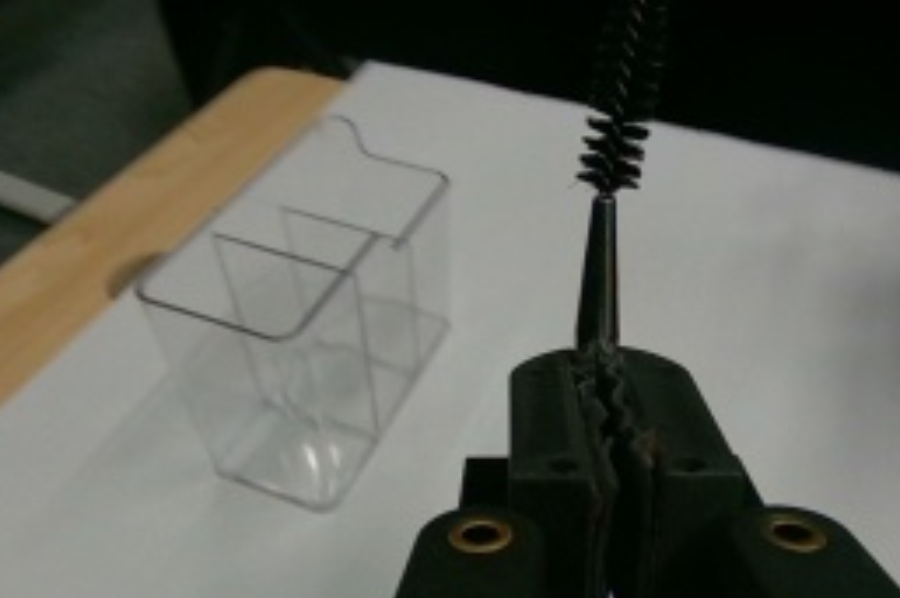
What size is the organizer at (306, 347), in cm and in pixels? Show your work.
Real size ≈ 14.4 cm
Opposite edges: (207, 445), (387, 157)
Size in the image = √((387 - 207)² + (445 - 157)²) = 340 px
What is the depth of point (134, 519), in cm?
30.9
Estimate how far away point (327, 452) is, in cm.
29.3
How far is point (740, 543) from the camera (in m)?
0.072
